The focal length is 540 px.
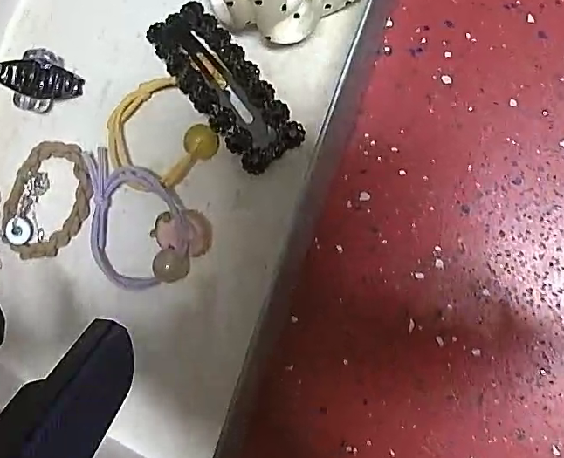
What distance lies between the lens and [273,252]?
20.5cm

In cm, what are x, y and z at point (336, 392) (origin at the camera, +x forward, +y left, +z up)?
(20.0, -2.0, -6.3)

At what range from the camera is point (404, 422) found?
0.629 ft

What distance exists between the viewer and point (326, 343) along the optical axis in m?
0.202

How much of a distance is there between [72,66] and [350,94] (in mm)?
142

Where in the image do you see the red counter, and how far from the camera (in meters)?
(546, 187), 0.178 meters

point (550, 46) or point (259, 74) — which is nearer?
point (550, 46)

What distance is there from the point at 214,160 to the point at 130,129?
0.043 meters

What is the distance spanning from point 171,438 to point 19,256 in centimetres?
11.0

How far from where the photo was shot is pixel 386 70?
0.198 m

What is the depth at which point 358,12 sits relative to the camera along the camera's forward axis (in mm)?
198

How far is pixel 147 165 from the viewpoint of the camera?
0.221m

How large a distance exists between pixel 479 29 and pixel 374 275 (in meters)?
0.103

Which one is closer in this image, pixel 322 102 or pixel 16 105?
pixel 322 102

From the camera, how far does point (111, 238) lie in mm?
225

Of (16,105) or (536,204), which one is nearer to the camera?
(536,204)

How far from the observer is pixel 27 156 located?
24.4cm

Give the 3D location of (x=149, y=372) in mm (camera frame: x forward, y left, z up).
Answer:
(220, 57, -62)
